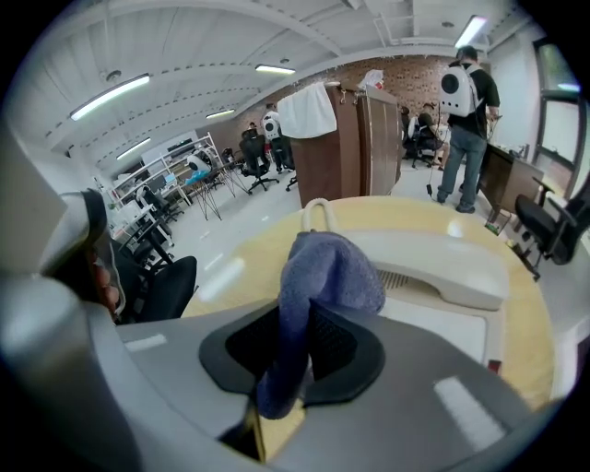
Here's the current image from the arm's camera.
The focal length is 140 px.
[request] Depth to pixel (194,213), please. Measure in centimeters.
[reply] Around 275.8 cm
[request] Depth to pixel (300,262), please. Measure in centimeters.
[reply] Around 9.9 cm
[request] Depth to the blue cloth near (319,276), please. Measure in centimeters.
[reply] Around 9.6 cm
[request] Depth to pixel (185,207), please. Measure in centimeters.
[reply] Around 334.3 cm
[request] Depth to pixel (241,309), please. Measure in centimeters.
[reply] Around 7.7 cm
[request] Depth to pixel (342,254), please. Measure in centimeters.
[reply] Around 10.5 cm
